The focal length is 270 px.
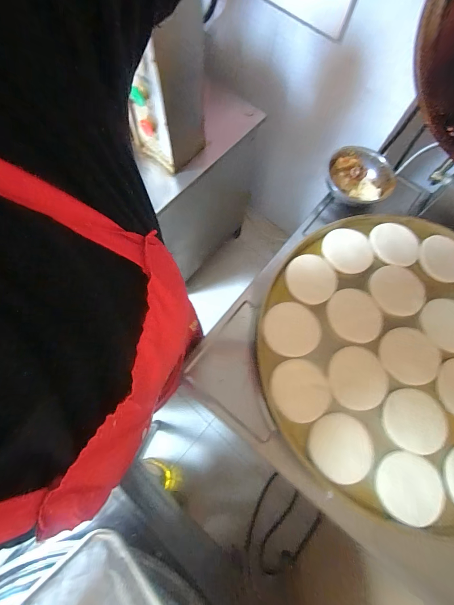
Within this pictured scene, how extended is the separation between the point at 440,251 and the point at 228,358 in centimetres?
60.2

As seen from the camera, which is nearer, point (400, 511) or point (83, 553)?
point (83, 553)

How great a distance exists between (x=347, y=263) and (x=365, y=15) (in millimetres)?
647

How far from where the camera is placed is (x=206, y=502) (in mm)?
1082

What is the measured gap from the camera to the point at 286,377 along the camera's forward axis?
59.3 cm

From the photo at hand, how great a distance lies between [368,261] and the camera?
0.693 meters

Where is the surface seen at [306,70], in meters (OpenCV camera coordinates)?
(0.259, -0.762, 0.889)

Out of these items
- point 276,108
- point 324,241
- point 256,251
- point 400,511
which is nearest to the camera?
point 400,511

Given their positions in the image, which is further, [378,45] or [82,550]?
[378,45]

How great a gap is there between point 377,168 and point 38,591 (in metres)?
1.193

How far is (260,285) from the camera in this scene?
70.6cm

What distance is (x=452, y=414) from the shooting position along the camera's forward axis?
0.588 meters

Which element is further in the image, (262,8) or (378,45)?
(262,8)

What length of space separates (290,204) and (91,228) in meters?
1.338

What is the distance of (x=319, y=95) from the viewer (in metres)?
0.932

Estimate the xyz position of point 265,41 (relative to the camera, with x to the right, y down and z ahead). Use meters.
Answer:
(0.128, -0.864, 0.895)

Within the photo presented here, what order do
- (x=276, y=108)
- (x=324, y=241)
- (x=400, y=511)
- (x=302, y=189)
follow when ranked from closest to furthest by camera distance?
(x=400, y=511) → (x=324, y=241) → (x=276, y=108) → (x=302, y=189)

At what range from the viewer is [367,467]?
54.7cm

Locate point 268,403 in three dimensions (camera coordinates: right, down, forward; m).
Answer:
(0.089, 0.216, 0.592)

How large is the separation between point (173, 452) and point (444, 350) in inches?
40.79

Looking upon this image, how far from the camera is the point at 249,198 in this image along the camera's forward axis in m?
1.433

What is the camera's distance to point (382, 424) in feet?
1.885

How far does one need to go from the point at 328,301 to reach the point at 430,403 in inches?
11.53
